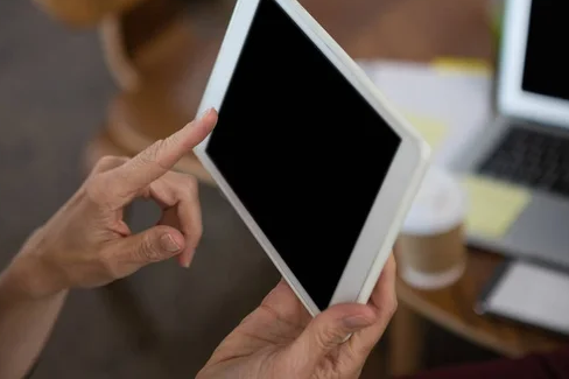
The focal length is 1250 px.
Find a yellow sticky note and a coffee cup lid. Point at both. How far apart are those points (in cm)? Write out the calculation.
Yellow sticky note: pixel (492, 205), depth ≈ 134.2 cm
Coffee cup lid: pixel (436, 204), depth ≈ 125.4 cm
Difference across the image ≈ 7.1 cm
Depth difference = 134.2 - 125.4 = 8.8 cm
Straight-line distance = √(difference across the image² + depth difference²) = √(7.1² + 8.8²) = 11.3 cm
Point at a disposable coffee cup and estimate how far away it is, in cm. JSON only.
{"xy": [434, 233], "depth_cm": 124.2}
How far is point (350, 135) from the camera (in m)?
0.968
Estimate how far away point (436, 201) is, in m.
1.256
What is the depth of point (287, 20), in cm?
101.5
